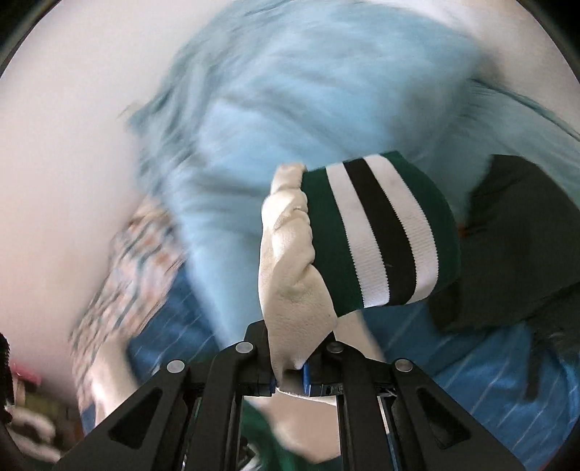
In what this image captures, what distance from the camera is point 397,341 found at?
0.208m

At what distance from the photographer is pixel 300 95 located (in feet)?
0.875

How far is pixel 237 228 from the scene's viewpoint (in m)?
0.271

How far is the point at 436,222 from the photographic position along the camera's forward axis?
0.238ft

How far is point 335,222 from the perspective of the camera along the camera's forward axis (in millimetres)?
81

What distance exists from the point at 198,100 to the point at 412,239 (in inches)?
26.77

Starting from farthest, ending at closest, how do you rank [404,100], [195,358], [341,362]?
[195,358] → [404,100] → [341,362]

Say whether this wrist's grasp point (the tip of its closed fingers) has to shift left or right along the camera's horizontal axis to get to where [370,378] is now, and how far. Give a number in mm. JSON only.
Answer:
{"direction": "right", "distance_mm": 24}

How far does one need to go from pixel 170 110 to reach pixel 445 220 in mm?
774

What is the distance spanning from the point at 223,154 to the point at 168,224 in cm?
43.8

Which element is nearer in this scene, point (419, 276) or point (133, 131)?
point (419, 276)

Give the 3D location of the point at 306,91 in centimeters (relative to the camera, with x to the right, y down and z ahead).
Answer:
(2.3, -21.8, 26.4)

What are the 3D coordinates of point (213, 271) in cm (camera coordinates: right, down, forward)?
(-9.7, 3.4, 27.0)

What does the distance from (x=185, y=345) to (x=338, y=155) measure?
0.455 metres

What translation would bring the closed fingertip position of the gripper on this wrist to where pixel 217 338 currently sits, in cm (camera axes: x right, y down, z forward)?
(-13.7, 13.8, 24.5)

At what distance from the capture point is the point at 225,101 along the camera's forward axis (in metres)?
0.364

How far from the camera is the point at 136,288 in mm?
607

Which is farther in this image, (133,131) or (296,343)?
(133,131)

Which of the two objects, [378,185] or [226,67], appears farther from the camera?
[226,67]

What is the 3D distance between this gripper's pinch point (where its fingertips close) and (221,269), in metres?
0.161

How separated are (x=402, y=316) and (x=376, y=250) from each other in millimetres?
188

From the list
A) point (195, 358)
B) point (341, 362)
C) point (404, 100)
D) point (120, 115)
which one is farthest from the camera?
point (120, 115)

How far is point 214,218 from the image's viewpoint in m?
0.286

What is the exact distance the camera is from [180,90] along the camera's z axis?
0.542m

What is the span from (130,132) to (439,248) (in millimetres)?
1061

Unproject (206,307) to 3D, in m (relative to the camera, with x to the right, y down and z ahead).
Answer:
(-0.172, 0.129, 0.424)

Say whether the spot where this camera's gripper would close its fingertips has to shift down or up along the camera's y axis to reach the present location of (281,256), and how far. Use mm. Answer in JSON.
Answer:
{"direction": "up", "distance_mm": 32}
